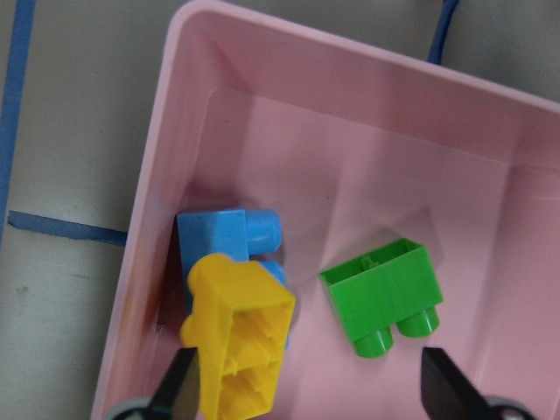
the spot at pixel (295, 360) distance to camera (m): 0.303
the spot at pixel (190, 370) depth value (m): 0.138
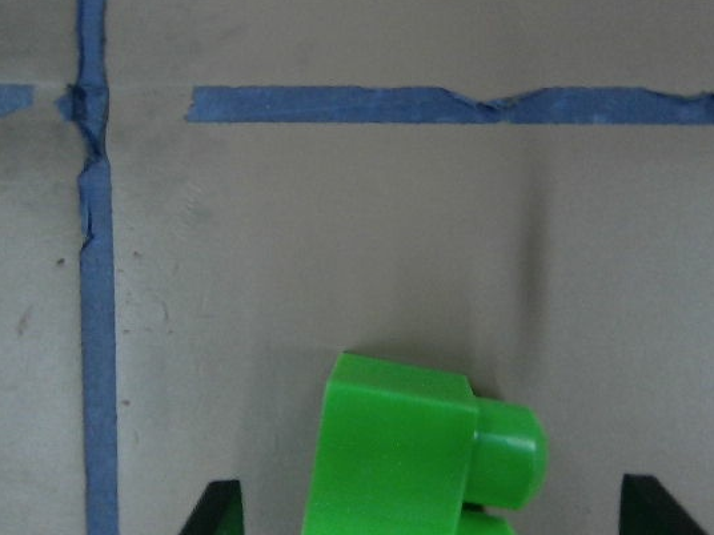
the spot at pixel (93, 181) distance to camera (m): 0.182
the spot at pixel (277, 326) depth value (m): 0.182
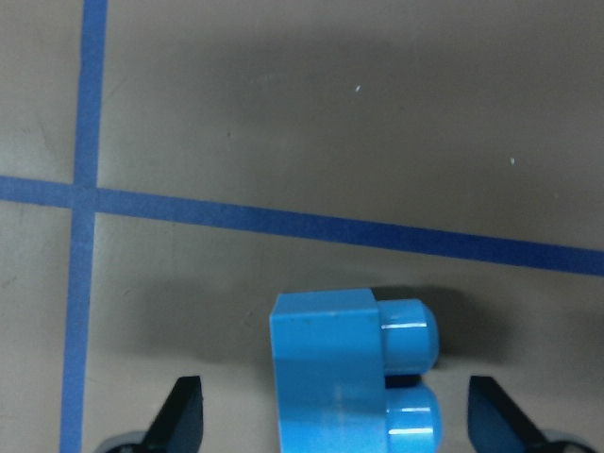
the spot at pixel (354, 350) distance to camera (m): 0.148
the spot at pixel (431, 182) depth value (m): 0.171
